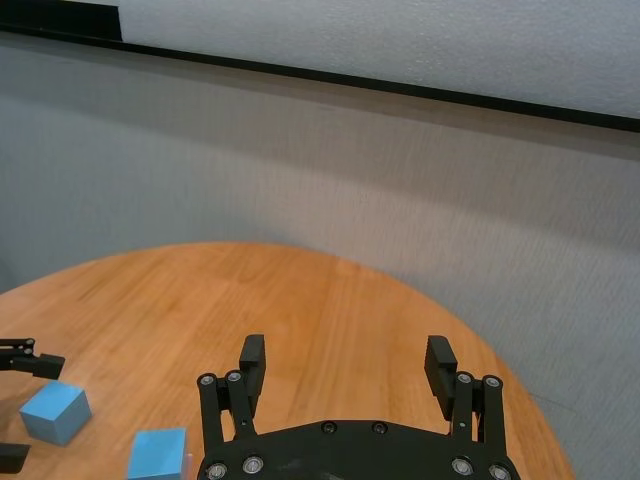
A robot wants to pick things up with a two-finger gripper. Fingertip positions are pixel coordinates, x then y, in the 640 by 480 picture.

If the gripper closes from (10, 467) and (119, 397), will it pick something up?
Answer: Yes

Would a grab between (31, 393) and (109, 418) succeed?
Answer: No

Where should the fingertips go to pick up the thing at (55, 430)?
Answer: [[3, 436], [105, 397]]

